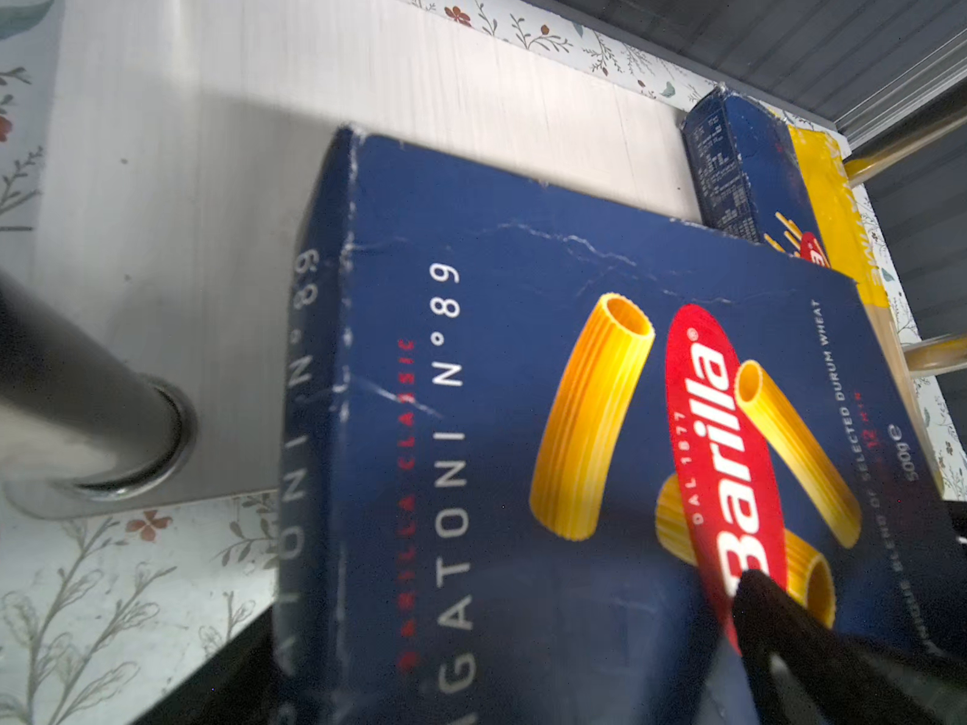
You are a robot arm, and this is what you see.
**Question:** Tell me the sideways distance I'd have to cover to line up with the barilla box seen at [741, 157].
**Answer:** right 124 mm

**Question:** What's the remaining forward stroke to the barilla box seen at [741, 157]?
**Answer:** approximately 198 mm

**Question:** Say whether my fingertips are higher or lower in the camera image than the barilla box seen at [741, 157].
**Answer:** lower

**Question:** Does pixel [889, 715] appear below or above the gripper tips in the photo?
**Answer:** below

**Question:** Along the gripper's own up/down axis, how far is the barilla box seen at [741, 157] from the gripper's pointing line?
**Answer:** up 79 mm

